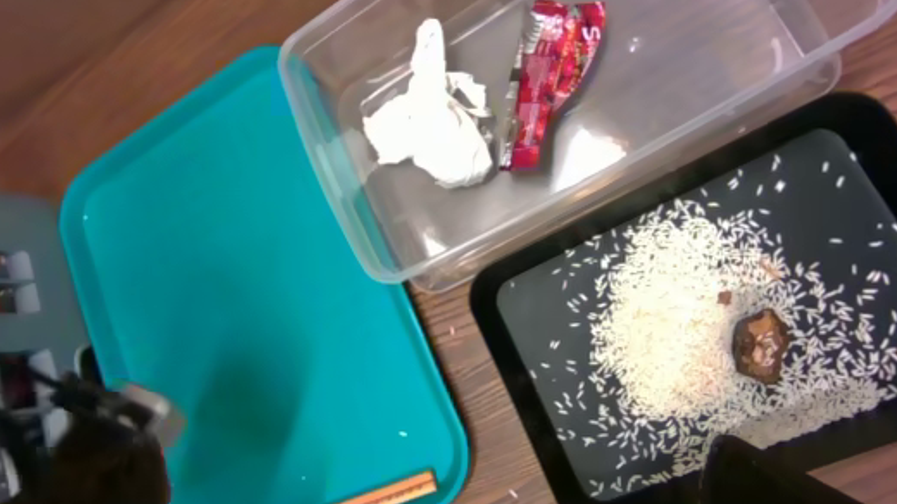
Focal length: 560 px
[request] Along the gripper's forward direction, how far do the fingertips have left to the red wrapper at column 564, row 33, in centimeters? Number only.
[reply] 34.8
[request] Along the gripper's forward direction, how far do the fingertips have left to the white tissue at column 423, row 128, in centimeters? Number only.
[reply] 33.2
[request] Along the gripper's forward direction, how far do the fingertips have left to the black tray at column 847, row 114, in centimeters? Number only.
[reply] 27.6
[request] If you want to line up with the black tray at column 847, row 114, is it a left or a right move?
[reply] right
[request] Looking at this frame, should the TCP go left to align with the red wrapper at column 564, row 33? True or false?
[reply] false
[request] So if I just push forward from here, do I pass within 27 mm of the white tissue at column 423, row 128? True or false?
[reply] true
